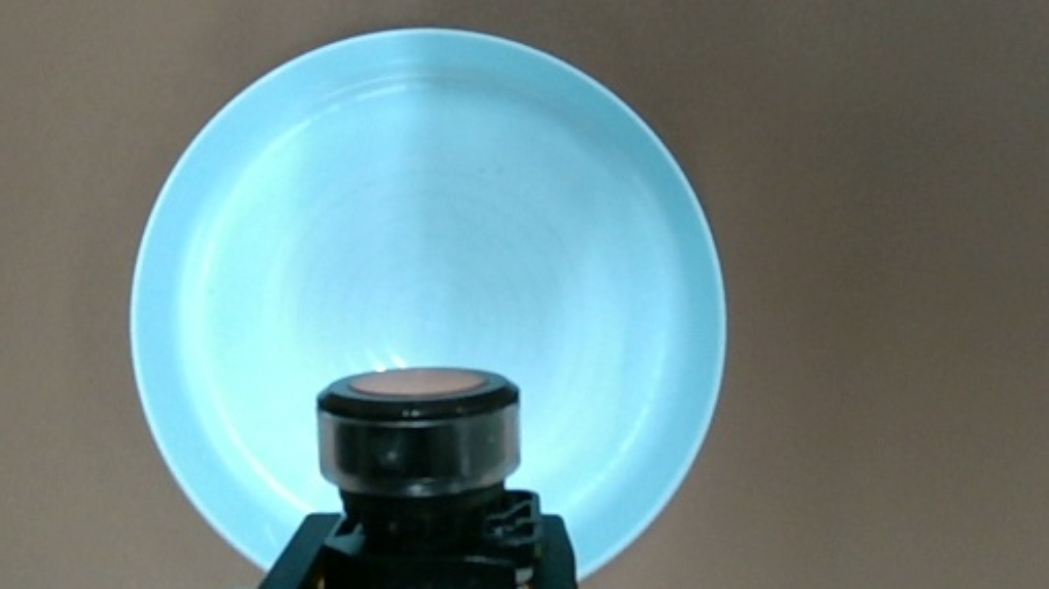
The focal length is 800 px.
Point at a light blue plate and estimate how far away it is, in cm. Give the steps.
Location: (420, 197)
Opposite edges: (133, 294), (723, 305)
Size in the image = √((723 - 133)² + (305 - 294)²) = 590 px
Physical size ≈ 18.5 cm
Distance = focal length × physical size / size in the image = 800 × 18.5 / 590 = 25.1 cm
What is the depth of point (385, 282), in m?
0.261
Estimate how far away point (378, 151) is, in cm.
25.6
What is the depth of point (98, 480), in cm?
27.2
